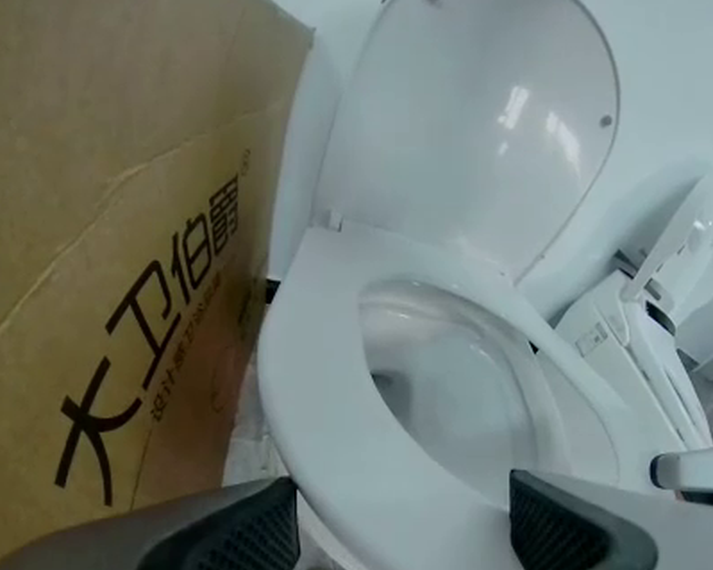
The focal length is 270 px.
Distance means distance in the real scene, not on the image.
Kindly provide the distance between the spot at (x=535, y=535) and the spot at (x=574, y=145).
Best guess: 442 millimeters.
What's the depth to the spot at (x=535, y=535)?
I'd estimate 43 millimeters.
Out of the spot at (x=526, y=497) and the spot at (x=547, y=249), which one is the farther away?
My answer is the spot at (x=547, y=249).
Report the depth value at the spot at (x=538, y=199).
I'd estimate 340 millimeters.
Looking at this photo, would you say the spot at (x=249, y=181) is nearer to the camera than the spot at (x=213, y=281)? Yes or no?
no
